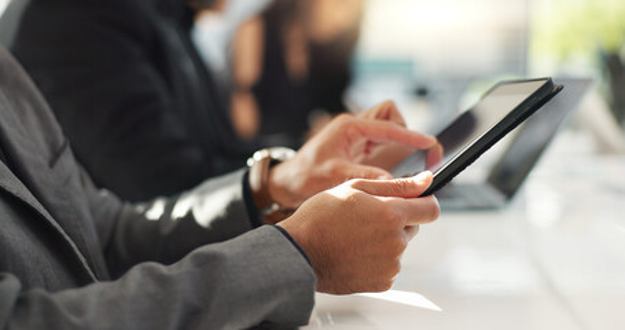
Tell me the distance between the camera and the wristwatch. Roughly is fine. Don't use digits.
one thousand forty millimetres

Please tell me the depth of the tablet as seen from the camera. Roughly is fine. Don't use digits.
eight hundred thirty-one millimetres

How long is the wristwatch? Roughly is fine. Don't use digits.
eighty-one millimetres

